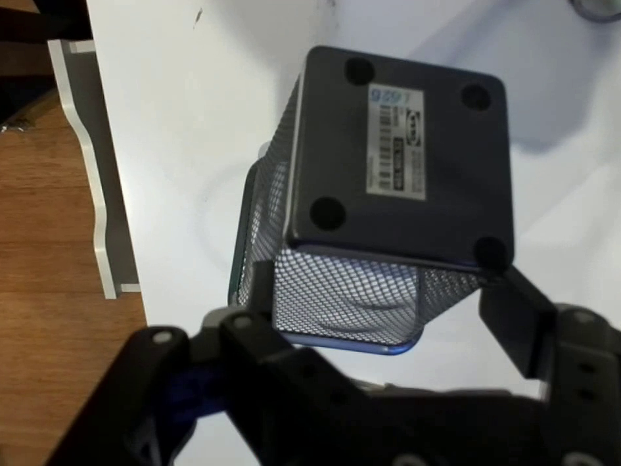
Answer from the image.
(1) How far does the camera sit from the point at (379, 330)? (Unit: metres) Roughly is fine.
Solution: 0.19
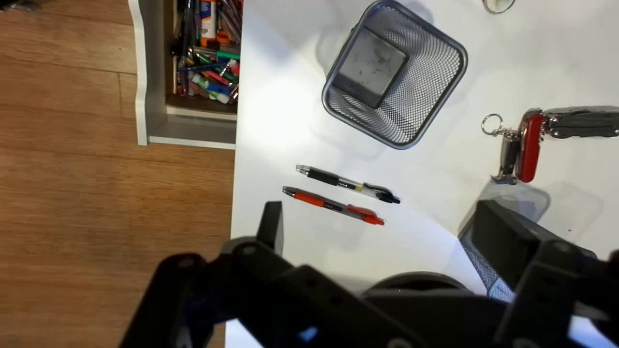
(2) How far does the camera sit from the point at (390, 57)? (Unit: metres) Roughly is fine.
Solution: 0.39
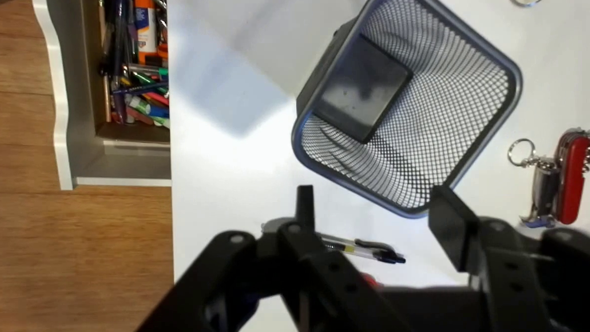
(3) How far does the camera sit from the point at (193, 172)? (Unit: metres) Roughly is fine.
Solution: 0.30
